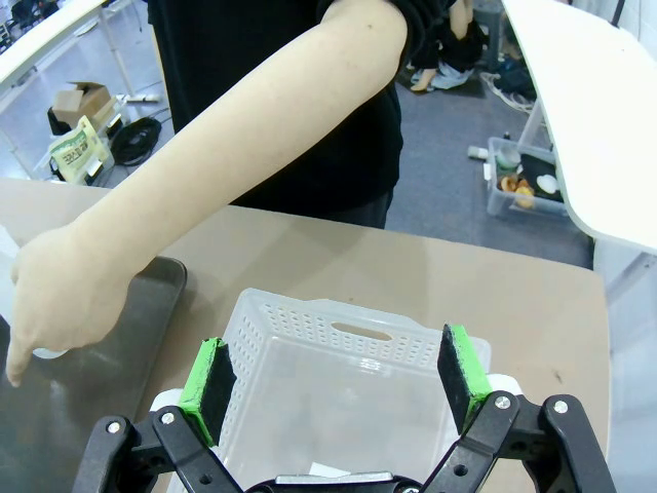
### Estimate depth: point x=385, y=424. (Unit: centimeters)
31.3 cm

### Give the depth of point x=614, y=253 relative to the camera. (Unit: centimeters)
113.3 cm

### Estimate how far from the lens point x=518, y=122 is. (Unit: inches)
74.7 in

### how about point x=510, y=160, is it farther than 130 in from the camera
no

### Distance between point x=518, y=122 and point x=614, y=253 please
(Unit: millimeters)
1086 mm

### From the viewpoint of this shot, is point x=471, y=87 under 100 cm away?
no

